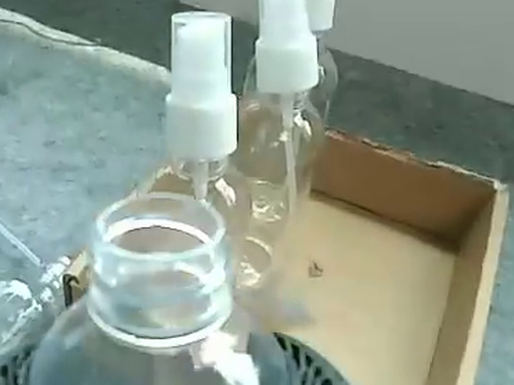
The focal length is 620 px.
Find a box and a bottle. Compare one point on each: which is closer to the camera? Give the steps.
Box: pixel (398, 234), depth ≈ 32.9 cm
Bottle: pixel (280, 125), depth ≈ 24.0 cm
Comparison: 24.0 < 32.9
Closer to the camera: bottle
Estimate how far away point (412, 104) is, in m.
0.42
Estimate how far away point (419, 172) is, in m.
0.32
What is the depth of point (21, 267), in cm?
29.7
